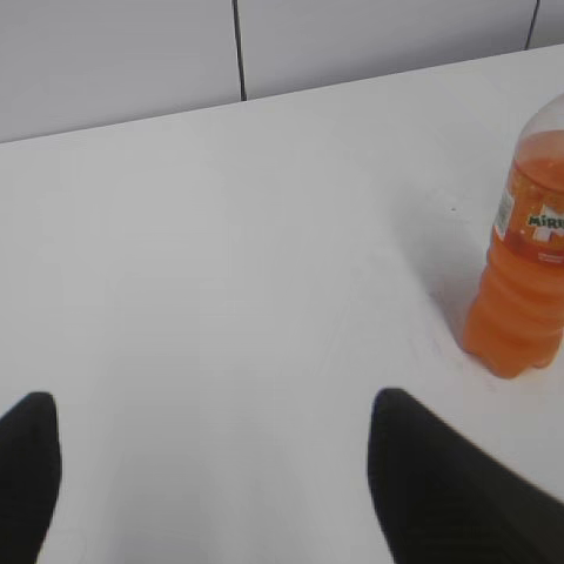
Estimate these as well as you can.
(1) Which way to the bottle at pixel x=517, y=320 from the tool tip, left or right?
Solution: Looks like right.
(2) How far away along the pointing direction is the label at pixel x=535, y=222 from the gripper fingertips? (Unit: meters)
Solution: 0.209 meters.
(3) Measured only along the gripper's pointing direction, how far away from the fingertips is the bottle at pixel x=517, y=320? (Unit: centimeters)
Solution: I'd say 22.7 centimeters.
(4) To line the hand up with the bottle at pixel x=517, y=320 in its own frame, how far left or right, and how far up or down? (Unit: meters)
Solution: You'd move 0.193 meters to the right and 0.087 meters down.
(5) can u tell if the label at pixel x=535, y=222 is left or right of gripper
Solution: It's right for the label at pixel x=535, y=222.
